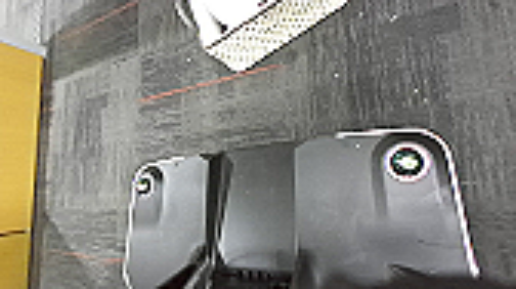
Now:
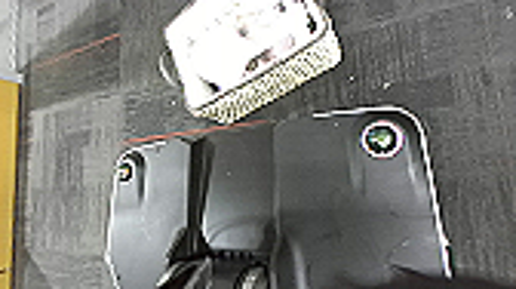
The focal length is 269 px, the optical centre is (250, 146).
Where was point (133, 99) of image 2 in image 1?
[150, 59]
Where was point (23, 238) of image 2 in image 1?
[43, 201]
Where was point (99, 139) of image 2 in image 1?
[117, 101]
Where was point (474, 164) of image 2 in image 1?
[483, 84]
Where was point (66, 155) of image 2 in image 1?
[85, 118]
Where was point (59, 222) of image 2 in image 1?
[78, 182]
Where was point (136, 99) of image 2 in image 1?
[153, 59]
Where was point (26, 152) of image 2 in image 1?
[47, 119]
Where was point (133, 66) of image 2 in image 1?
[151, 29]
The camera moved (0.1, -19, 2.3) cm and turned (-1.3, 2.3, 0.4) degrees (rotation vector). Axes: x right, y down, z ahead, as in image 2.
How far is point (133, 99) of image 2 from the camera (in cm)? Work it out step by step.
In image 1: (150, 59)
Lens distortion: small
Without the rotation = (150, 59) rotated by (1.3, -2.3, -0.4) degrees = (136, 51)
Shift in y = 51 − 99 = -48 px
Pixels from centre = 51 − 146 = -95 px
Depth = (focal length × move down − pixels from centre × move ahead) / shift = (269 × (-19) − (-95) × 2.3) / (-48) = (-5111 − (-218.5)) / (-48) = -4892.5 / (-48) = 101.9 cm
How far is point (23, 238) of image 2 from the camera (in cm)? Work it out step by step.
In image 1: (43, 201)
Lens distortion: small
Without the rotation = (43, 201) rotated by (1.3, -2.3, -0.4) degrees = (27, 198)
Shift in y = 198 − 238 = -40 px
Pixels from centre = 198 − 146 = 52 px
Depth = (focal length × move down − pixels from centre × move ahead) / shift = (269 × (-19) − 52 × 2.3) / (-40) = (-5111 − 119.6) / (-40) = -5230.6 / (-40) = 130.8 cm
